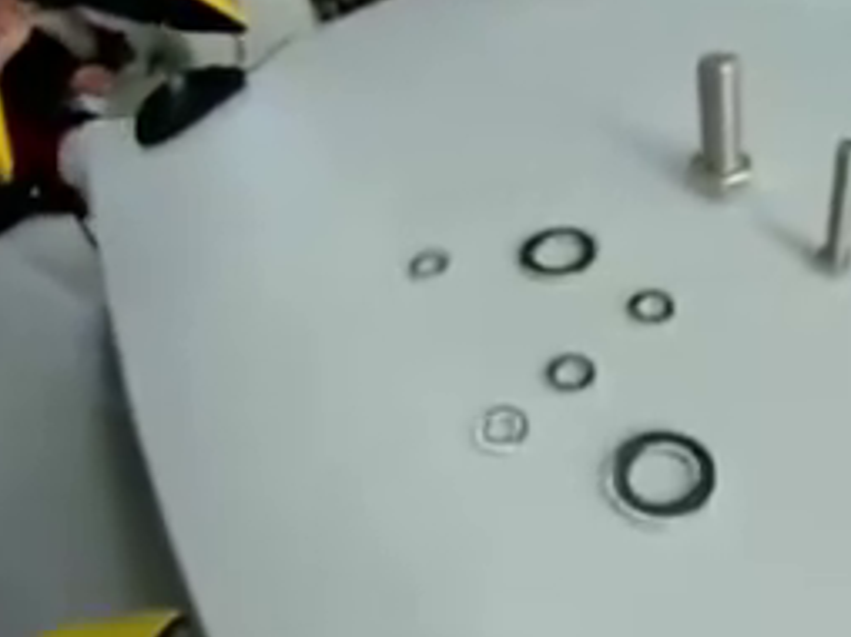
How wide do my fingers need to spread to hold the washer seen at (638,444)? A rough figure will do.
Maybe 4 centimetres.
